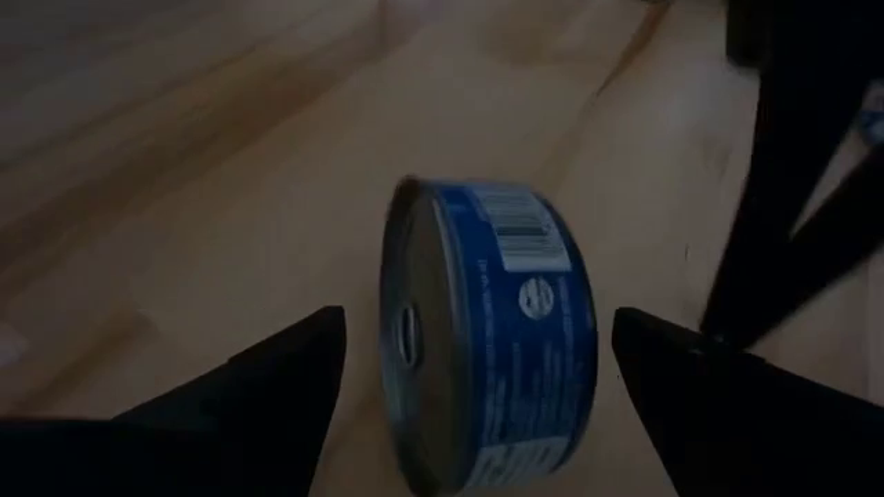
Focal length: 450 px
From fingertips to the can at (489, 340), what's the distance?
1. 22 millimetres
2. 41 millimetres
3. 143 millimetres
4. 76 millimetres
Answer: 1
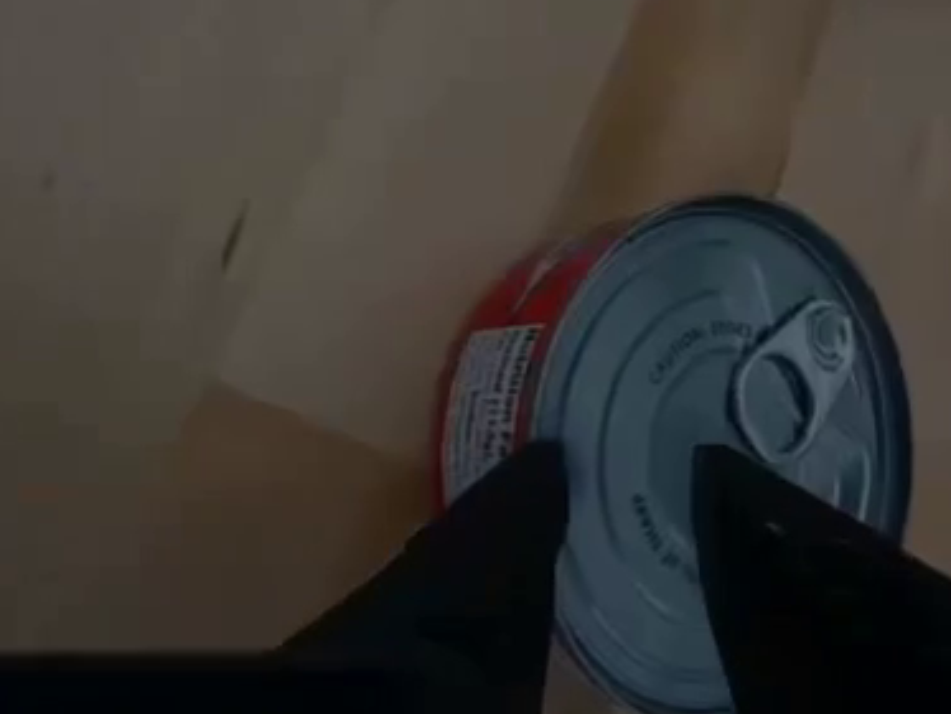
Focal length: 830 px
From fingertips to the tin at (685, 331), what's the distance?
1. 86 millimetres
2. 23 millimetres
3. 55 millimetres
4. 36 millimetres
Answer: 2
